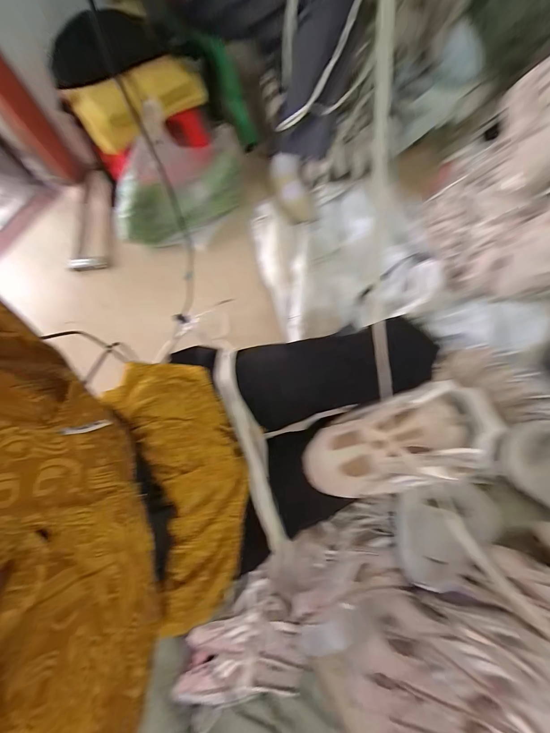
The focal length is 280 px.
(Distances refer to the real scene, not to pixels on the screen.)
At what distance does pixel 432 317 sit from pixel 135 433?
79.2 centimetres

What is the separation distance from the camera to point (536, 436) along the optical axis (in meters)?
0.622

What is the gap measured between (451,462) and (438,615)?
0.312 m

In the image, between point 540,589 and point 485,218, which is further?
point 485,218

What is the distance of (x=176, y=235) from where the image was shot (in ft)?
2.768

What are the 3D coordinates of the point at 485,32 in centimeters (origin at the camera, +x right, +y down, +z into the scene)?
(62.4, -99.0, 83.1)

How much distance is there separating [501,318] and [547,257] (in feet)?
0.919

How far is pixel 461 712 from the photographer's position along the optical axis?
370 mm

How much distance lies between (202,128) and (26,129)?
53.6 centimetres

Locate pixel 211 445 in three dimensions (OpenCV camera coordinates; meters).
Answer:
(-0.082, 0.102, 0.362)

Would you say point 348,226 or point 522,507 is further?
point 348,226

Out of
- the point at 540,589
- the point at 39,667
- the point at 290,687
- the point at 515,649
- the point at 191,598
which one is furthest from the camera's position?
the point at 290,687

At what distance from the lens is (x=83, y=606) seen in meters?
0.168

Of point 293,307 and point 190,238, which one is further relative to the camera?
point 190,238

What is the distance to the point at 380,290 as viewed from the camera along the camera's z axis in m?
0.776

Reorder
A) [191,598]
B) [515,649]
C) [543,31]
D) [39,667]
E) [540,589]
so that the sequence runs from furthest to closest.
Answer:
1. [543,31]
2. [540,589]
3. [515,649]
4. [191,598]
5. [39,667]

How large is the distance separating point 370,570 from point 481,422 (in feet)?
1.087

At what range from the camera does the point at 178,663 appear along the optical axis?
578 mm

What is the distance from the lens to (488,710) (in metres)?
0.362

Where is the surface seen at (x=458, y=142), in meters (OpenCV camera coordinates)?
(0.588, -0.721, 0.899)

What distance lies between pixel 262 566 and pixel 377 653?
0.258 m

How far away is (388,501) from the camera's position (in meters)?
0.587

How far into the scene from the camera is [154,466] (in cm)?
31.3
